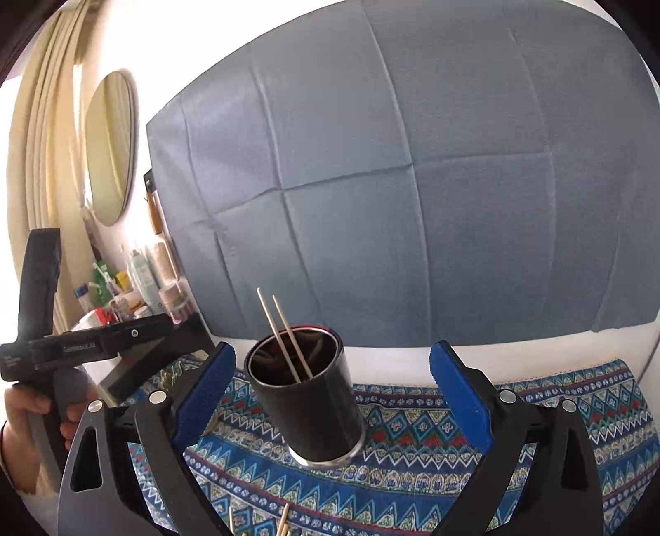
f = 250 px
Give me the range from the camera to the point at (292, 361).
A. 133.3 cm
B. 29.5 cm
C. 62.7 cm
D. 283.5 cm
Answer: B.
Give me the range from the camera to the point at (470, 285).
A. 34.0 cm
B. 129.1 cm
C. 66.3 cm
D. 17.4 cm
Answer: A.
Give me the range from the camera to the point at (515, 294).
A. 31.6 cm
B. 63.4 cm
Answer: A.
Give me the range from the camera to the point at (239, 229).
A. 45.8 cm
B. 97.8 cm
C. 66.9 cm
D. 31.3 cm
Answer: A.
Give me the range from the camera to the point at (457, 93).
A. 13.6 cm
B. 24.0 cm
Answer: B.
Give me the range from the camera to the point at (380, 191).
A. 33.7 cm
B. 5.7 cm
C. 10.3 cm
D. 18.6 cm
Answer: A.
